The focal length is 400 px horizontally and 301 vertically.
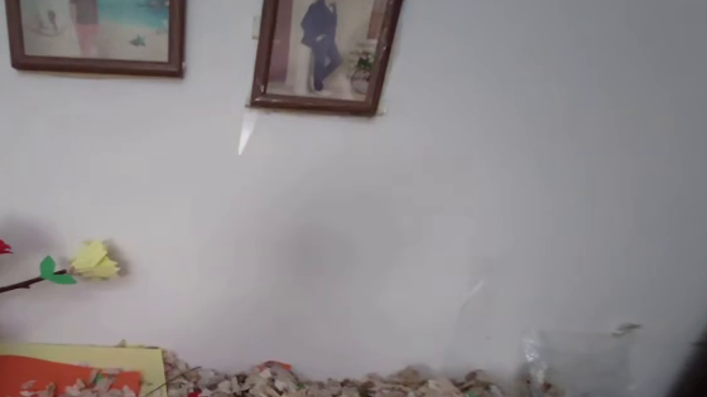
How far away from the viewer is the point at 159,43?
1.620 feet

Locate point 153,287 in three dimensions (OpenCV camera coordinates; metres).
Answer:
(-0.279, 0.159, 0.510)

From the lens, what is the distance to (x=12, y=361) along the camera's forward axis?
41.5 cm

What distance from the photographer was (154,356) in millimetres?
480

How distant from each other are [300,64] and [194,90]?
13.0 centimetres

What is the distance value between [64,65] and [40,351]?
0.51 m

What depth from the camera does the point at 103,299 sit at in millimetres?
487

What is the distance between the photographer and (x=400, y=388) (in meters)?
0.59

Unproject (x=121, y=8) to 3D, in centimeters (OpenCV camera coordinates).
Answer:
(-26.0, -27.7, 48.1)

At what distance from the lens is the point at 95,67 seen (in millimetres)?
483

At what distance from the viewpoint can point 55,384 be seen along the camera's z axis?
395mm

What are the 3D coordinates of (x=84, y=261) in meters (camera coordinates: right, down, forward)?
(-0.332, 0.092, 0.432)

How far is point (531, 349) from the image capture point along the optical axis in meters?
0.64

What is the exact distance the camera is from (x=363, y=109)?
1.836 ft
